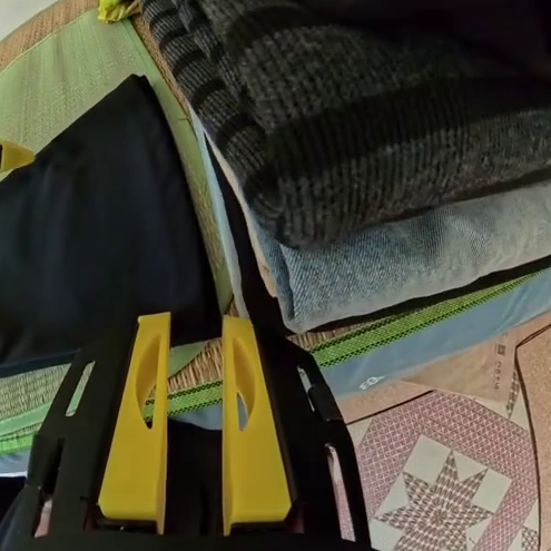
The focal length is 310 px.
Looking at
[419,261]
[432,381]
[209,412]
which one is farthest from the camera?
[432,381]

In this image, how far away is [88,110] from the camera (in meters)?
0.327

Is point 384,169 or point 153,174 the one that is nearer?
point 384,169

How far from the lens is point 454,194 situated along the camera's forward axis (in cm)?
8.0

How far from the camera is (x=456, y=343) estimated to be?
0.286 meters

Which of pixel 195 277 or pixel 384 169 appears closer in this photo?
pixel 384 169

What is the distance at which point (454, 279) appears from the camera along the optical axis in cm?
14.0

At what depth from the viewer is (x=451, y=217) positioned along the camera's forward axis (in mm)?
132

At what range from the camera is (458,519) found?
2.428 ft

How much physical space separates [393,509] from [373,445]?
222mm

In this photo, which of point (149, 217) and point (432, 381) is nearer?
point (149, 217)

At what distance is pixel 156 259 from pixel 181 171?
97 millimetres

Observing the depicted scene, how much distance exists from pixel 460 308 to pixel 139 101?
1.279 feet

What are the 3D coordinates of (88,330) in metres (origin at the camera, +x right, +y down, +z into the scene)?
(-0.169, 0.046, 0.248)

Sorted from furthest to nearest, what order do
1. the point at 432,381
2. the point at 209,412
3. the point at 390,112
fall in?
the point at 432,381 → the point at 209,412 → the point at 390,112

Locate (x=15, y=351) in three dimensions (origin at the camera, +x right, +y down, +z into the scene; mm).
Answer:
(-262, 69, 239)

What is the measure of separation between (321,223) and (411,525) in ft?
3.670

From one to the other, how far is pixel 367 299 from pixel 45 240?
334 mm

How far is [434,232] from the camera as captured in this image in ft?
0.430

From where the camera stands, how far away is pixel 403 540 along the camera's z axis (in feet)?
2.422

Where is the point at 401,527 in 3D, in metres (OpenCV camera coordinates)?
(0.446, 0.744, 0.756)

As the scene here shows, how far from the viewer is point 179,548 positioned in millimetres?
38
